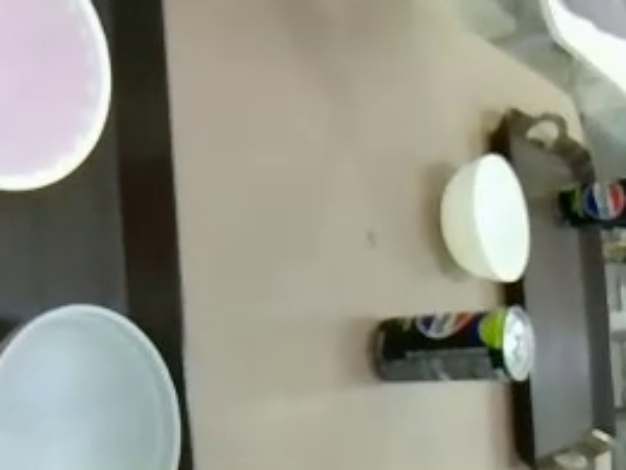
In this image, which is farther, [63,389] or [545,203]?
[545,203]

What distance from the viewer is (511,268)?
826 mm

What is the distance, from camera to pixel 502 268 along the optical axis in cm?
80.4

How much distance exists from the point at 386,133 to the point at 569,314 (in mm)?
400

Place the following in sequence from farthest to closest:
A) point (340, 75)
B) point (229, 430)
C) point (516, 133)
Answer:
point (516, 133) → point (340, 75) → point (229, 430)

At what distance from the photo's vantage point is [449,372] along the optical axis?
641 millimetres

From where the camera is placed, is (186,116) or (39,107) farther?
(186,116)

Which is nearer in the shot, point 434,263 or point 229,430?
point 229,430

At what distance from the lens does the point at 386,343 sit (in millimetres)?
677

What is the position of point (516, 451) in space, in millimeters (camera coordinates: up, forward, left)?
(-237, 942, -232)

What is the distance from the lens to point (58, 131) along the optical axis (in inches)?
12.84

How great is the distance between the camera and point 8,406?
15.00 inches

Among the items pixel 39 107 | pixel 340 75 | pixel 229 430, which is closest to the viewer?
pixel 39 107

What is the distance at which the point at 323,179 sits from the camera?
678 mm

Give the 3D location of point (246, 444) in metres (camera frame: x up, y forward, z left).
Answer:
(-0.136, 0.556, 0.042)

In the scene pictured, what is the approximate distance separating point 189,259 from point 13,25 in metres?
0.228

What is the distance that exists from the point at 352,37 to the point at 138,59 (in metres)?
0.297

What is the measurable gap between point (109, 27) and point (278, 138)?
0.580ft

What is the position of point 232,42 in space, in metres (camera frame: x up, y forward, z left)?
(0.136, 0.601, 0.054)

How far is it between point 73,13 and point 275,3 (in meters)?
0.339

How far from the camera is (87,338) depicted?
0.407 m

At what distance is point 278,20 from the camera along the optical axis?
2.136 feet

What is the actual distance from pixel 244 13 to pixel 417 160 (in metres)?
0.266
